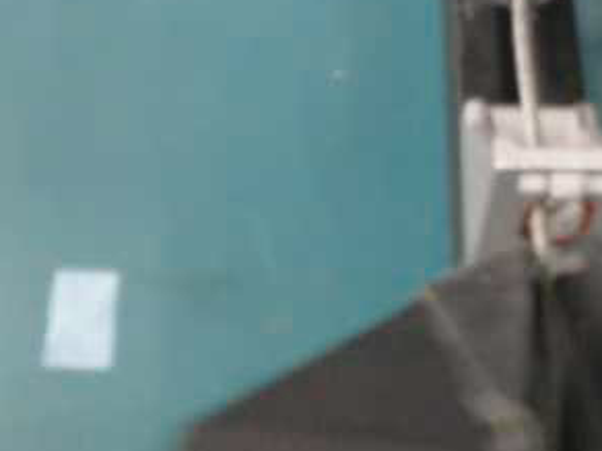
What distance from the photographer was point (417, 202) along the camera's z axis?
238 millimetres

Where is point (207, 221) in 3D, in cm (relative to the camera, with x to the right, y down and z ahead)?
(-1.6, -0.1, 23.6)

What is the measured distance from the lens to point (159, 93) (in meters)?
0.251

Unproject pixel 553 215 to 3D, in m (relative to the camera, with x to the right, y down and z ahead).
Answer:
(0.034, -0.001, 0.181)

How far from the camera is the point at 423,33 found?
0.848 feet

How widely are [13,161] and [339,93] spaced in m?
0.060

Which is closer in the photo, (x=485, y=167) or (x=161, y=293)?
(x=485, y=167)

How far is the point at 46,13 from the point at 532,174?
125mm

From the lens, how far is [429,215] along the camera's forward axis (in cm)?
23.6

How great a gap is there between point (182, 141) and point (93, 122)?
0.055 ft

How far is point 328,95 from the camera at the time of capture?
0.250m

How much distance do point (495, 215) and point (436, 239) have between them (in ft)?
0.173

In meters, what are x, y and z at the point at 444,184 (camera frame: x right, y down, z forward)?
(0.026, -0.007, 0.240)

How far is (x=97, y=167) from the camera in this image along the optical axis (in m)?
0.242

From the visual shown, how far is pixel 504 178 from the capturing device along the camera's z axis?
17.2 centimetres

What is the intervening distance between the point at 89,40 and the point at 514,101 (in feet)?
0.305

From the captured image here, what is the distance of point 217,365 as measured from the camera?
22.1 centimetres

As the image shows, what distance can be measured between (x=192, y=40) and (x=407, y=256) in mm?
62

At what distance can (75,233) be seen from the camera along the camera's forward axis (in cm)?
23.4
